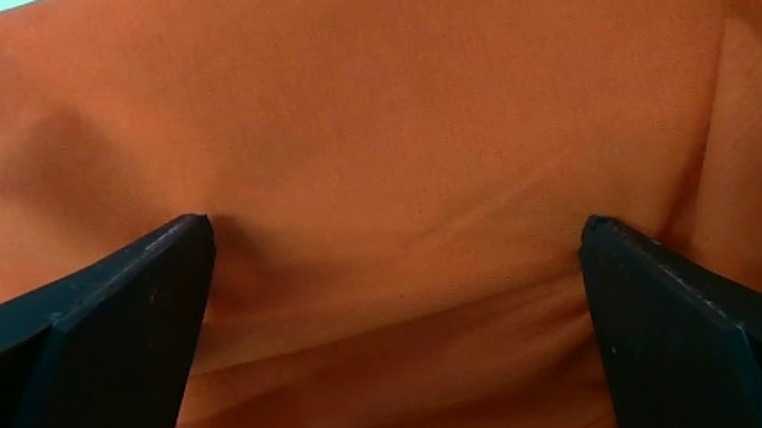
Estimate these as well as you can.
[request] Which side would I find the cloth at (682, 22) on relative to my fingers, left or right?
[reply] right
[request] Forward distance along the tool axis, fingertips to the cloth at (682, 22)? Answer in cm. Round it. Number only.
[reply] 2
